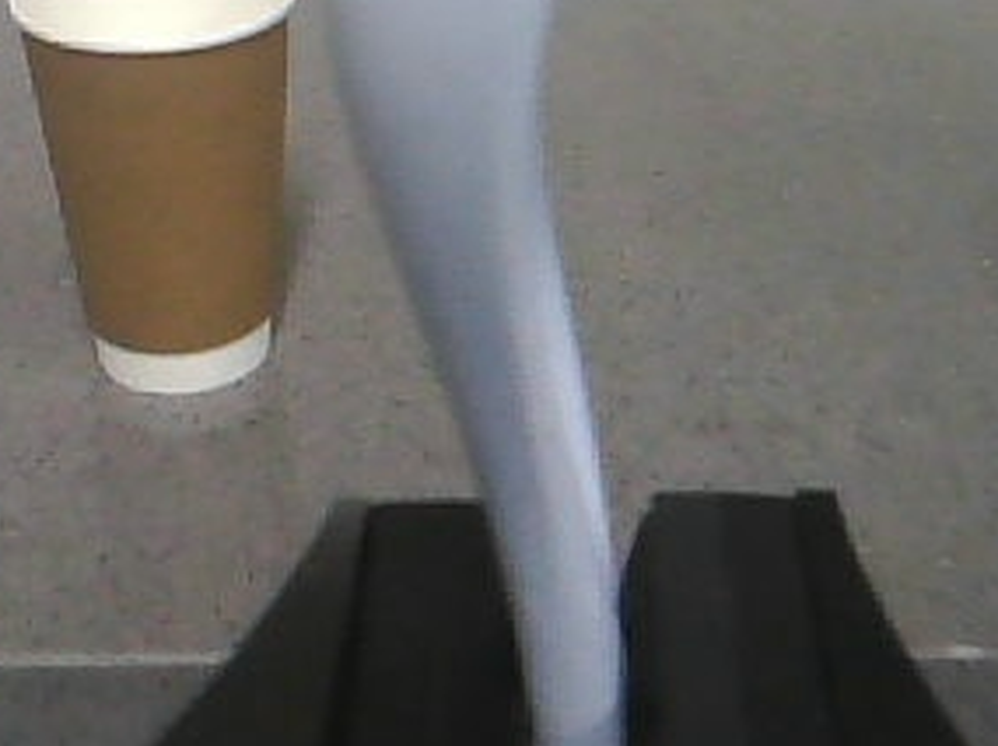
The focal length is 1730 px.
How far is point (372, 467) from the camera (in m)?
0.54
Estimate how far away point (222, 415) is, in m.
0.56
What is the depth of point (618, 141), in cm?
75.2
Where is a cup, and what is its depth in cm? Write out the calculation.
Location: (155, 236)
Edge pixels: (50, 168), (281, 168)
Apparent size = 281 − 50 = 231 px
Actual size ≈ 7.0 cm
Distance = focal length × actual size ÷ apparent size = 1730 × 7.0 ÷ 231 = 52.4 cm
